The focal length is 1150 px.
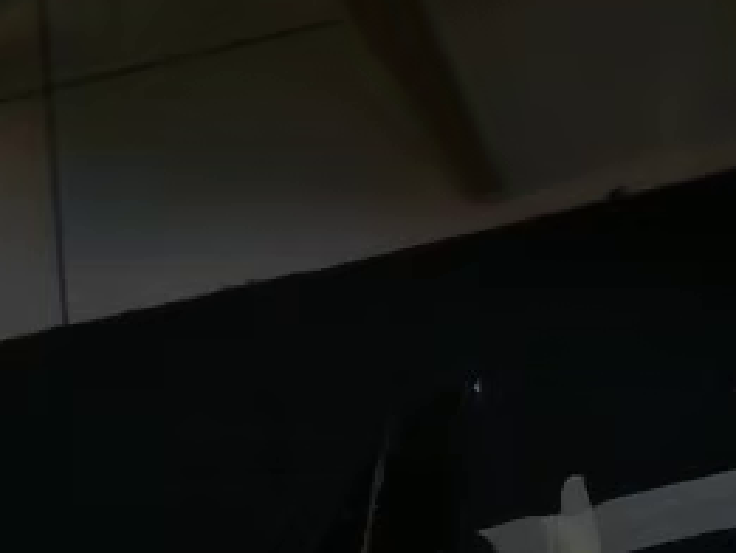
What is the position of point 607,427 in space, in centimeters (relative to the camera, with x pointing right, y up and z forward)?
(12.9, -8.1, 61.1)

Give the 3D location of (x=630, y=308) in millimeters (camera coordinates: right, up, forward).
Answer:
(147, -18, 629)

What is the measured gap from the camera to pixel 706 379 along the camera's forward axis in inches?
23.93

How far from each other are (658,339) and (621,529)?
0.339 ft

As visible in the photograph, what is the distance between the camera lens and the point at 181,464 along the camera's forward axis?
66.2cm

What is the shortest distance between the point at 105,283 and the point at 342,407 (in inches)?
6.64

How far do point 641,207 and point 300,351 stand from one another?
212 mm

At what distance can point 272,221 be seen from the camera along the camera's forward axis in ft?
2.29

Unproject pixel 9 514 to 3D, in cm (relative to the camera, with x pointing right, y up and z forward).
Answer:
(-19.4, -12.9, 67.5)

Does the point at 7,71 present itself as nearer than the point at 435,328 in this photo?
No

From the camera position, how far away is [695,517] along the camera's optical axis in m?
0.58

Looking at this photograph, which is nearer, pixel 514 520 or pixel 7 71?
pixel 514 520

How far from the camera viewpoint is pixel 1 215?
742 millimetres

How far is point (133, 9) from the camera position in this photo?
0.77 meters

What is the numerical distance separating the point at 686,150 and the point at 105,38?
0.39 meters

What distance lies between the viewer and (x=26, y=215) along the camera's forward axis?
0.74 meters

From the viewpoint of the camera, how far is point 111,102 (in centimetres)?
75.2

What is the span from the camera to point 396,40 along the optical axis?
542 millimetres

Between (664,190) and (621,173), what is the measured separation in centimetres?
2.7

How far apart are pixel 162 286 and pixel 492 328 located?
0.656 feet
